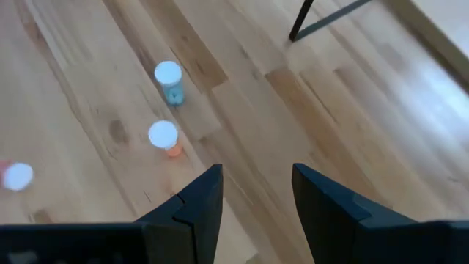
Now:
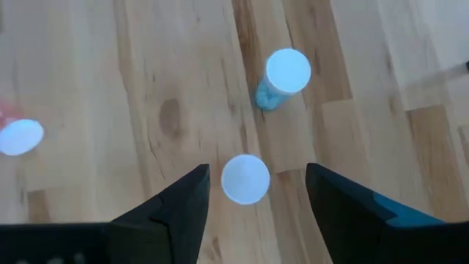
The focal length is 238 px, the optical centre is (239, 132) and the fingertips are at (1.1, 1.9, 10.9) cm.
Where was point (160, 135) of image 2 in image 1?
[114, 144]
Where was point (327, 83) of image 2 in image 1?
[210, 76]
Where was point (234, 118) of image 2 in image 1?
[159, 117]
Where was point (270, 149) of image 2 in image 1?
[188, 128]
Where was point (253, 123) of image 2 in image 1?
[172, 116]
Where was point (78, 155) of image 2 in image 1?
[61, 176]
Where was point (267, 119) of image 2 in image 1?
[179, 110]
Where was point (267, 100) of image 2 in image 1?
[173, 97]
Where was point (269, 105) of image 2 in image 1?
[176, 100]
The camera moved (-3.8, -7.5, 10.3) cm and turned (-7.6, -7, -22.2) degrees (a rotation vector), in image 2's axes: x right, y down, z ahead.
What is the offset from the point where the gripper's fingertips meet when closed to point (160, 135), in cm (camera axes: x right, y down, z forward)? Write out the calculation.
In image 1: (114, 144)
Lens distortion: small
Without the rotation = (114, 144) rotated by (7.6, 7, 22.2) degrees = (157, 72)
Disparity in y = 72 - 135 = -63 px
Pixels from centre = 72 - 132 = -60 px
Depth = (focal length * move down - pixels from centre * move ahead) / disparity = (238 * (-7.5) - (-60) * 10.3) / (-63) = (-1785 - (-618)) / (-63) = -1167 / (-63) = 18.5 cm
Right of the camera = (x - centre x) * depth / focal length = (160 - 239) * 18.5 / 238 = -6.1 cm
Down from the camera = (y - centre y) * depth / focal length = (135 - 132) * 18.5 / 238 = 0.2 cm
From the fingertips = (right, down, depth) - fingertips = (-6.1, 0.2, 18.5) - (1.1, 1.9, 10.9) = (-7.2, -1.7, 7.6) cm
Between the fingers? no
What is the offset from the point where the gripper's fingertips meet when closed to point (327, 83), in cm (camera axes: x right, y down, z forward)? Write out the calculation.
In image 1: (210, 76)
Lens distortion: small
Without the rotation = (210, 76) rotated by (7.6, 7, 22.2) degrees = (268, 41)
Disparity in x = 268 - 327 = -59 px
Pixels from centre = 268 - 239 = 29 px
Depth = (focal length * move right - pixels from centre * move ahead) / disparity = (238 * (-3.8) - 29 * 10.3) / (-59) = (-904.4 - 298.7) / (-59) = -1203.1 / (-59) = 20.4 cm
Right of the camera = (x - centre x) * depth / focal length = (327 - 239) * 20.4 / 238 = 7.5 cm
Down from the camera = (y - centre y) * depth / focal length = (83 - 132) * 20.4 / 238 = -4.2 cm
From the fingertips = (right, down, depth) - fingertips = (7.5, -4.2, 20.4) - (1.1, 1.9, 10.9) = (6.4, -6.1, 9.5) cm
Between the fingers? no
